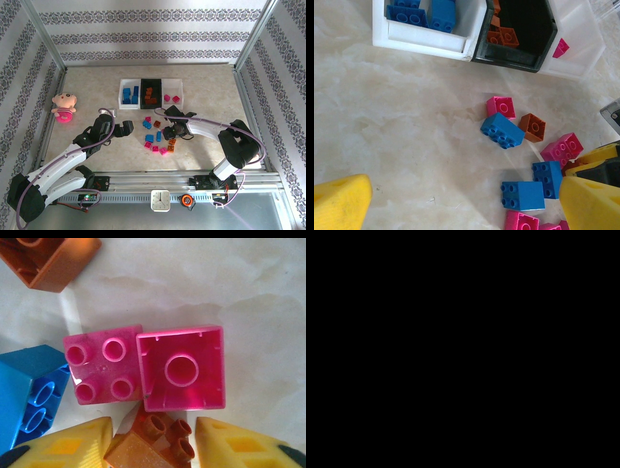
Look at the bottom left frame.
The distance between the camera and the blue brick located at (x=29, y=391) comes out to 7.2 cm.
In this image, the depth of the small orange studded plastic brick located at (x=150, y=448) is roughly 7.0 cm.
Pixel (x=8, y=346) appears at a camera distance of 10.5 cm.
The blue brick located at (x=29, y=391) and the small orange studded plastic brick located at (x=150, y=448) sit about 5.2 cm from each other.
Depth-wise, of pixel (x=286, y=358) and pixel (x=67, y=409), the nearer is pixel (x=286, y=358).
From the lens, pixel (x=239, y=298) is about 8.5 cm away.
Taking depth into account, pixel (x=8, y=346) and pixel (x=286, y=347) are 14.5 cm apart.
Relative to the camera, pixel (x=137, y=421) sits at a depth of 7.9 cm.
